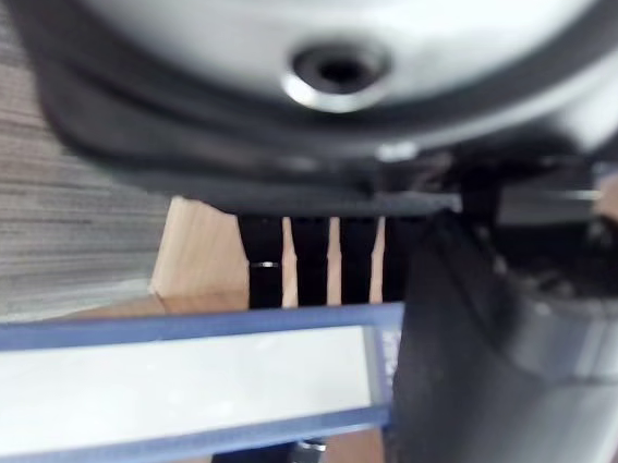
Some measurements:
Q1. How far do you reckon the surface at (382, 190) is from the folder at (170, 386)?
A1. around 61mm

Q2. Tell me: the surface at (177, 339) or the surface at (481, 389), which is nearer the camera?
A2. the surface at (481, 389)

Q3. What's the as-the-crow-flies distance from the surface at (177, 339) to the surface at (533, 321)?
A3. around 70mm

Q4. How far away does the folder at (170, 386) sit from the point where this was shot?
A4. around 70mm

Q5. Camera-to-surface at (409, 111) range?
A5. around 48mm

Q6. Work out whether the surface at (396, 192) or the surface at (533, 321) is the more distant one.
A6. the surface at (396, 192)

Q7. From the surface at (481, 389), how far is the surface at (207, 398)?
A7. around 57mm

Q8. How far does the camera sit from the surface at (382, 190)?
A8. around 62mm

